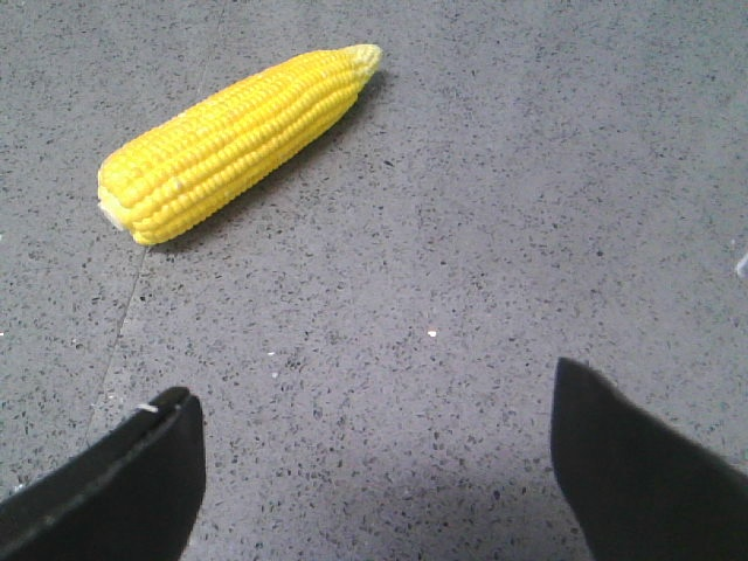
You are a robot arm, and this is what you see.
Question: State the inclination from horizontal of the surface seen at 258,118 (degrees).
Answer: 29°

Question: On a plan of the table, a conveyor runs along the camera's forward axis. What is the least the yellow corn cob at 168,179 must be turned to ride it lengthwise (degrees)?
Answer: 41°

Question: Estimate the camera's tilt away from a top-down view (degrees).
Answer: 32°

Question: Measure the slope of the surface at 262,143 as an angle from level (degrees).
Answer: 63°

